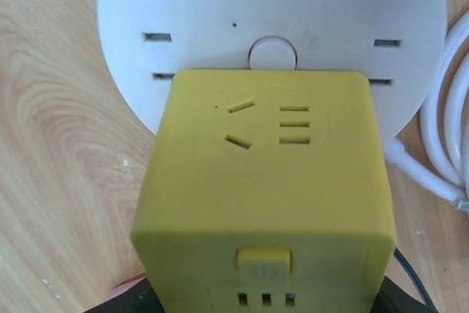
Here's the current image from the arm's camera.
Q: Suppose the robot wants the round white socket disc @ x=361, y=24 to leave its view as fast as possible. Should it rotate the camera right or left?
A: Left
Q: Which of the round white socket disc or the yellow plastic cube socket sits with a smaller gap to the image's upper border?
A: The round white socket disc
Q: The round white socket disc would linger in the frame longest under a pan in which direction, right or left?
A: Right
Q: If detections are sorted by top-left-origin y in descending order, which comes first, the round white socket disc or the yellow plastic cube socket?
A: The yellow plastic cube socket
